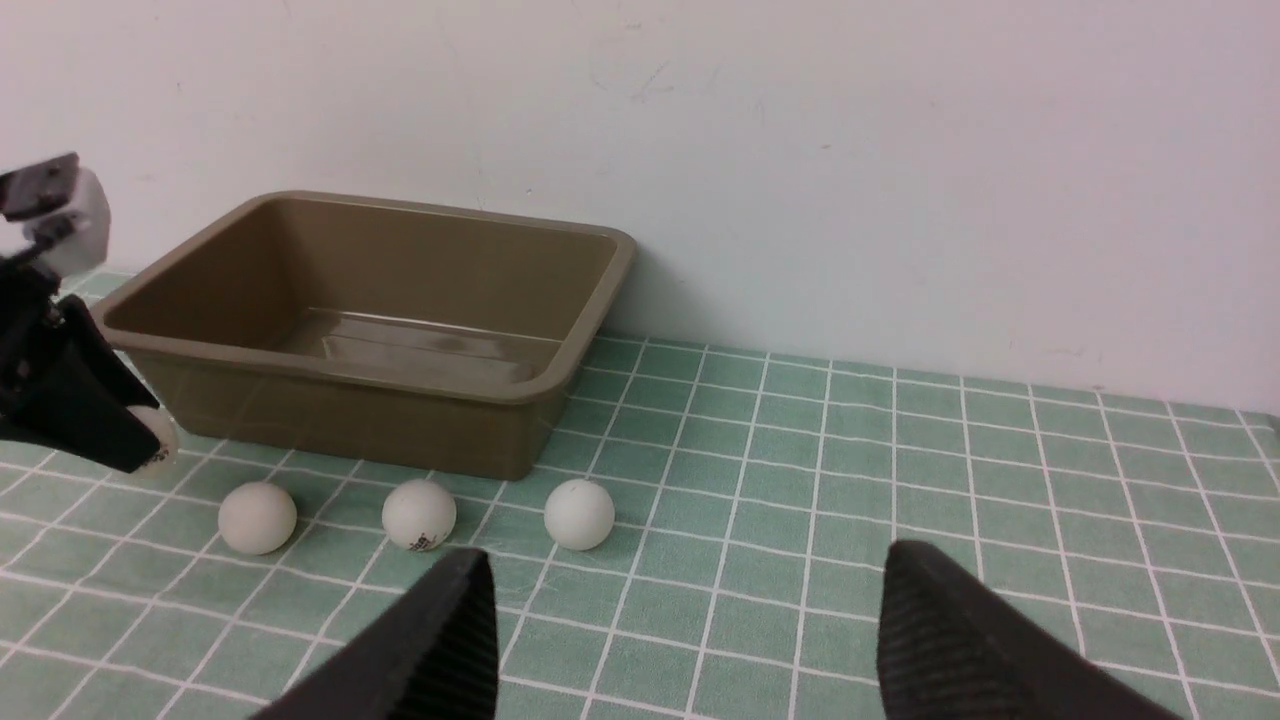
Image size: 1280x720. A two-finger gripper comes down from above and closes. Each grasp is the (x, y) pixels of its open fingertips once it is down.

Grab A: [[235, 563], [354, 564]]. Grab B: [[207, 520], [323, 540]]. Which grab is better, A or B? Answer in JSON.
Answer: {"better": "B", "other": "slips"}

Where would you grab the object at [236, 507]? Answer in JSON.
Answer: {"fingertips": [[205, 530], [316, 539]]}

